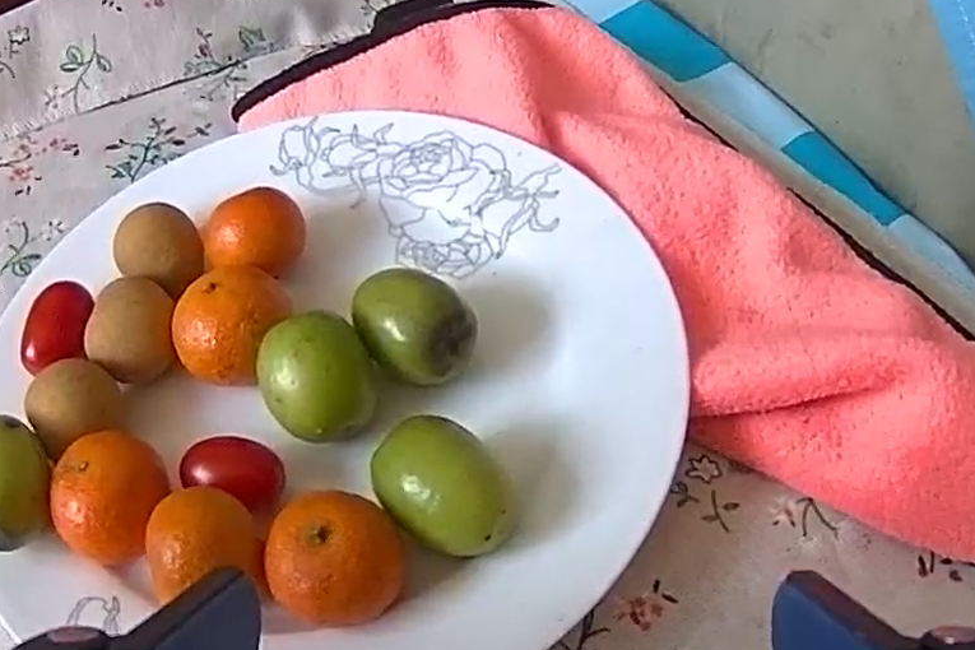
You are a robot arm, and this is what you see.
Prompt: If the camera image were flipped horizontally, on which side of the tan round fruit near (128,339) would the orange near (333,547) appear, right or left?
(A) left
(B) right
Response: A

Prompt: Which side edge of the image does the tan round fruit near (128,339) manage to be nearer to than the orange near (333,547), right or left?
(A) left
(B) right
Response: A

